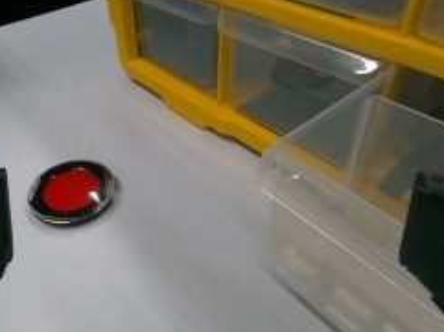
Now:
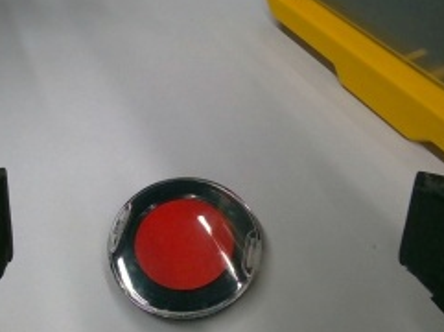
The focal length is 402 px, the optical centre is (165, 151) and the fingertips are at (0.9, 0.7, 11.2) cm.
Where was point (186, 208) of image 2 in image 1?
[73, 175]
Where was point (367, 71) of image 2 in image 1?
[176, 95]
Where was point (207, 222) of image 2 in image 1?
[85, 179]
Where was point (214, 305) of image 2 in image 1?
[88, 213]
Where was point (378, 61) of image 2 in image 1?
[180, 89]
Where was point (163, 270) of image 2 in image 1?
[60, 203]
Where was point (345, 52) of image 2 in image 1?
[166, 88]
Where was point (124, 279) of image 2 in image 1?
[38, 211]
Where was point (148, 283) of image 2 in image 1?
[52, 210]
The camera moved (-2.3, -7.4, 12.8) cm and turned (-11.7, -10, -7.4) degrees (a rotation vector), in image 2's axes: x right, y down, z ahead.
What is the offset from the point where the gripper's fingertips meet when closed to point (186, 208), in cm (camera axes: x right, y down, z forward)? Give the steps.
In image 1: (73, 175)
Lens distortion: small
With the camera's turn undone = (73, 175) rotated by (11.7, 10, 7.4) degrees = (147, 85)
Disparity in y = 85 - 208 = -123 px
Pixels from centre = 85 - 151 = -66 px
Depth = (focal length · move down - pixels from centre · move ahead) / disparity = (402 · (-7.4) - (-66) · 12.8) / (-123) = (-2974.8 - (-844.8)) / (-123) = -2130 / (-123) = 17.3 cm
Right of the camera = (x - centre x) · depth / focal length = (186 - 165) · 17.3 / 402 = 0.9 cm
Down from the camera = (y - centre y) · depth / focal length = (208 - 151) · 17.3 / 402 = 2.5 cm
Offset = (right, down, depth) - fingertips = (0.9, 2.5, 17.3) - (0.9, 0.7, 11.2) = (0.0, 1.8, 6.1) cm
If I closed now, would that point be between the fingertips? no
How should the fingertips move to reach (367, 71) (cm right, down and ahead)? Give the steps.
In image 1: (176, 95)
Lens distortion: small
With the camera's turn undone = (176, 95) rotated by (11.7, 10, 7.4) degrees = (263, 12)
Disparity in x = 263 - 367 = -104 px
Pixels from centre = 263 - 165 = 98 px
Depth = (focal length · move right - pixels from centre · move ahead) / disparity = (402 · (-2.3) - 98 · 12.8) / (-104) = (-924.6 - 1254.4) / (-104) = -2179 / (-104) = 21.0 cm
Right of the camera = (x - centre x) · depth / focal length = (367 - 165) · 21.0 / 402 = 10.6 cm
Down from the camera = (y - centre y) · depth / focal length = (71 - 151) · 21.0 / 402 = -4.2 cm
Offset = (right, down, depth) - fingertips = (10.6, -4.2, 21.0) - (0.9, 0.7, 11.2) = (9.7, -4.9, 9.8) cm
If I closed now, would that point be between the fingertips? no
